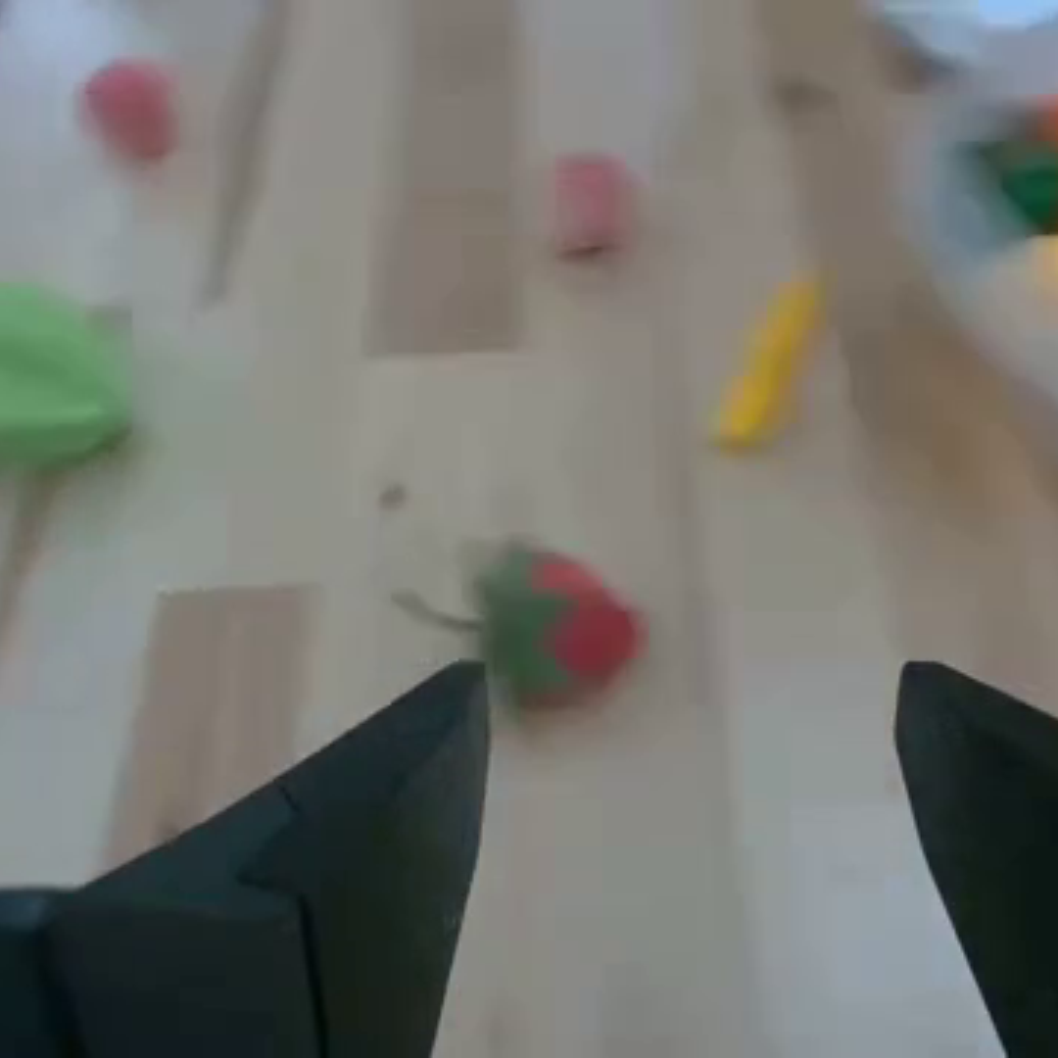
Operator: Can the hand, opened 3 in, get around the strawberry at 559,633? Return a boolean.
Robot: true
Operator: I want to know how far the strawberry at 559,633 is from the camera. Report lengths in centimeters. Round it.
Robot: 19 cm
